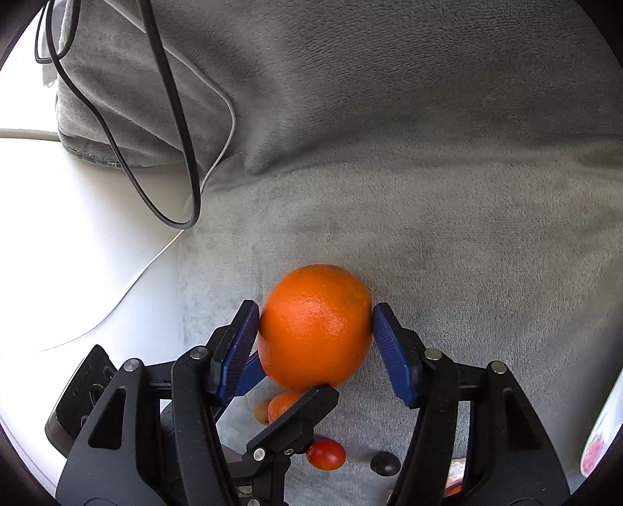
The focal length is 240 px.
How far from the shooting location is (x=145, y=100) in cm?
9.9

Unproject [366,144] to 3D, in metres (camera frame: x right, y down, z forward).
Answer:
(0.033, -0.062, 0.135)

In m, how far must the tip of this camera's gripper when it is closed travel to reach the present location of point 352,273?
0.030

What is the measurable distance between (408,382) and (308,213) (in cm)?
11.4

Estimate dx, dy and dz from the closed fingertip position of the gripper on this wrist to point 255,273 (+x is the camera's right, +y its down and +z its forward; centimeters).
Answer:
(-4.5, -1.5, 5.0)

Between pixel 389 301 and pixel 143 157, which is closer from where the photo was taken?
pixel 389 301

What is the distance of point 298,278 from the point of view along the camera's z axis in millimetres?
115

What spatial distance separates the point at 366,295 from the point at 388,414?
0.082m

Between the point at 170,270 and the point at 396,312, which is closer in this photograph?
the point at 396,312

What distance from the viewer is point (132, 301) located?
22.0 cm

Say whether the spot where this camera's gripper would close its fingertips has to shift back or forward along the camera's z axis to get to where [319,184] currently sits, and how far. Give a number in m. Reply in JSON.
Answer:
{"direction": "forward", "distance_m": 0.019}

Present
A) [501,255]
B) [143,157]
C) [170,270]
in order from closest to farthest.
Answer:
[501,255], [143,157], [170,270]

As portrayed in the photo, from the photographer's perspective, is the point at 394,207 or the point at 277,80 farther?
the point at 394,207

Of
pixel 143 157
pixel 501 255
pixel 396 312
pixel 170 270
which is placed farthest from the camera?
pixel 170 270

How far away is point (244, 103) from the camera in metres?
0.126

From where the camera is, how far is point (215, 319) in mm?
212

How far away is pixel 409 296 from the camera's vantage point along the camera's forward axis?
0.378 ft

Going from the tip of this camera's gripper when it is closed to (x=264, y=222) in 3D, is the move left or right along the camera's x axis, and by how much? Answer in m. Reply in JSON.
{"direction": "left", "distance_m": 0.037}

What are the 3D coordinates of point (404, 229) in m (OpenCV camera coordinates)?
(0.047, -0.008, 0.117)

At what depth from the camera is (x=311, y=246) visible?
0.492 ft

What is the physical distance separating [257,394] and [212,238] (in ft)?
0.504

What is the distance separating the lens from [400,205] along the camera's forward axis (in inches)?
4.66

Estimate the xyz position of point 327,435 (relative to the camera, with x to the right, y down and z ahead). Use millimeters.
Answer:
(11, 145, 140)

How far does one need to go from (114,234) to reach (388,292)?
27.4cm

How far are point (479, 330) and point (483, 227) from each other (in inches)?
2.00

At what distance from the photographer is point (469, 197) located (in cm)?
9.9

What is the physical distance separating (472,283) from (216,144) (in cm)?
21.0
